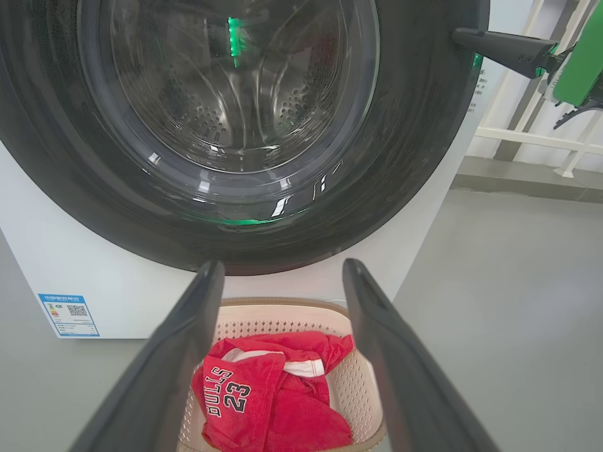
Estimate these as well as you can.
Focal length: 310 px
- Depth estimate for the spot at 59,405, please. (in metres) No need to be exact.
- 0.45 m.
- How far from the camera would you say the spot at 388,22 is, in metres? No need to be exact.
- 0.31 m.
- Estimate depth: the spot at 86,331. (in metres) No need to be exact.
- 0.52 m.
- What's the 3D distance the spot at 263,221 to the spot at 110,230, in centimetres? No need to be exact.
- 19 cm.
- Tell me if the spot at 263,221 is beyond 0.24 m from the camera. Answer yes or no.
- Yes.
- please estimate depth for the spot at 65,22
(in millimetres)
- 281 mm.
